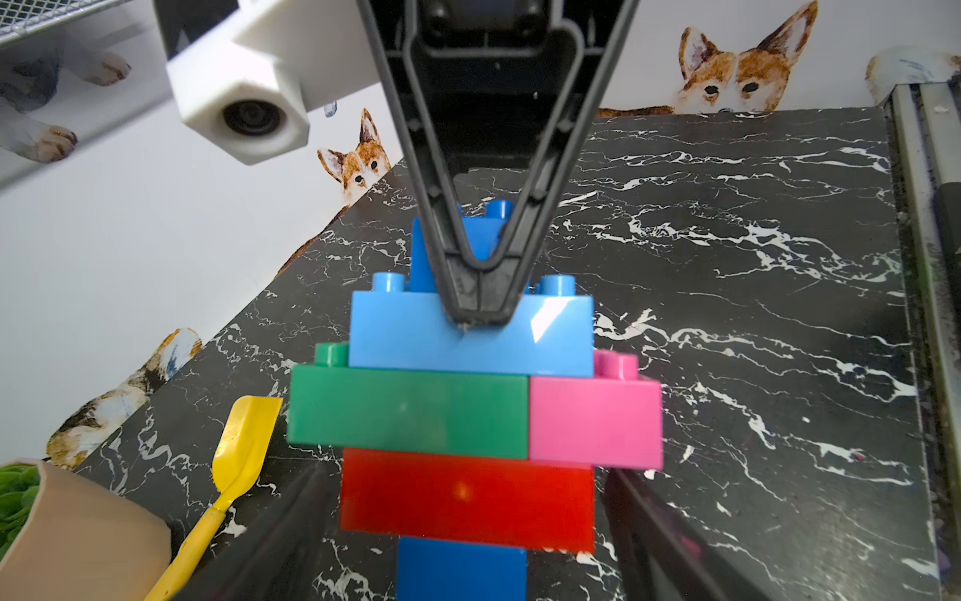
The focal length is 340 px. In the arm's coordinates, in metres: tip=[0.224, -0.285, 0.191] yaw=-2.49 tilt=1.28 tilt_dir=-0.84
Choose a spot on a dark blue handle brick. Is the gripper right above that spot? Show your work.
Dark blue handle brick: at (463, 567)
Going straight down, the gripper lands at: (470, 483)
Gap right in the image ≈ -0.003 m
Gap up in the image ≈ -0.018 m
Image right, in the arm's axes = (cos(yaw), sin(yaw)) = (cos(-2.49), sin(-2.49)) = (-0.795, -0.606)
Image up, in the arm's axes = (-sin(yaw), cos(yaw)) = (0.606, -0.795)
Move = gap right * image right + gap up * image up = -0.003 * (-0.795, -0.606) + (-0.018) * (0.606, -0.795) = (-0.009, 0.016) m
New position = tip + move = (0.224, -0.285) + (-0.009, 0.016) = (0.215, -0.269) m
Length of the move = sqrt((-0.009)^2 + 0.016^2) = 0.018 m
Lined up (within 0.02 m)? 0.018 < 0.02, so yes
